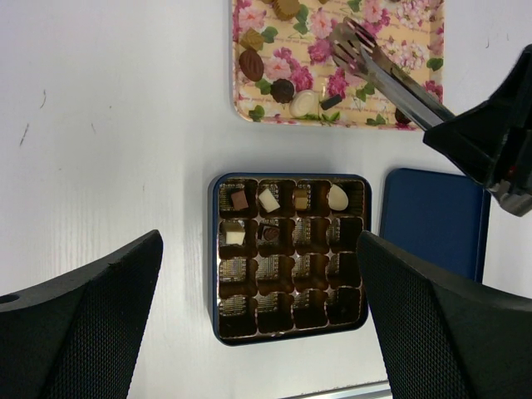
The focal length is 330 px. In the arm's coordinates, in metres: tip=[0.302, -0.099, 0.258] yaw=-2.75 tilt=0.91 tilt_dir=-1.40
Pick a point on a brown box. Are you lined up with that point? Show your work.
Brown box: at (214, 266)
Spot straight below the gripper: (210, 219)
Error right in the image ~ 0.004 m
Error up in the image ~ -0.048 m
Image right, in the arm's axes = (cos(yaw), sin(yaw)) = (cos(-2.75), sin(-2.75)) = (-0.924, -0.382)
Image up, in the arm's axes = (-sin(yaw), cos(yaw)) = (0.382, -0.924)
Move = error right * image right + error up * image up = 0.004 * (-0.924, -0.382) + (-0.048) * (0.382, -0.924) = (-0.022, 0.043) m
Goal = tip + move = (0.302, -0.099) + (-0.022, 0.043) = (0.280, -0.056) m
Length of the move = sqrt((-0.022)**2 + 0.043**2) = 0.048 m
Lined up (within 0.02 m)? 0.048 >= 0.02, so no
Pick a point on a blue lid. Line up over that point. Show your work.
Blue lid: at (432, 216)
Spot straight below the gripper: (210, 219)
Error right in the image ~ 0.325 m
Error up in the image ~ -0.004 m
Image right, in the arm's axes = (cos(yaw), sin(yaw)) = (cos(-2.75), sin(-2.75)) = (-0.924, -0.382)
Image up, in the arm's axes = (-sin(yaw), cos(yaw)) = (0.382, -0.924)
Move = error right * image right + error up * image up = 0.325 * (-0.924, -0.382) + (-0.004) * (0.382, -0.924) = (-0.302, -0.120) m
Goal = tip + move = (0.302, -0.099) + (-0.302, -0.120) = (0.000, -0.219) m
Length of the move = sqrt((-0.302)**2 + (-0.120)**2) = 0.325 m
Lined up before the move (within 0.02 m)? 0.325 >= 0.02, so no
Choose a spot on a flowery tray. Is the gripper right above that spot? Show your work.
Flowery tray: at (416, 50)
Spot straight below the gripper: (210, 219)
Error right in the image ~ 0.286 m
Error up in the image ~ 0.226 m
Image right, in the arm's axes = (cos(yaw), sin(yaw)) = (cos(-2.75), sin(-2.75)) = (-0.924, -0.382)
Image up, in the arm's axes = (-sin(yaw), cos(yaw)) = (0.382, -0.924)
Move = error right * image right + error up * image up = 0.286 * (-0.924, -0.382) + 0.226 * (0.382, -0.924) = (-0.178, -0.318) m
Goal = tip + move = (0.302, -0.099) + (-0.178, -0.318) = (0.124, -0.417) m
Length of the move = sqrt((-0.178)**2 + (-0.318)**2) = 0.364 m
Lined up (within 0.02 m)? 0.364 >= 0.02, so no
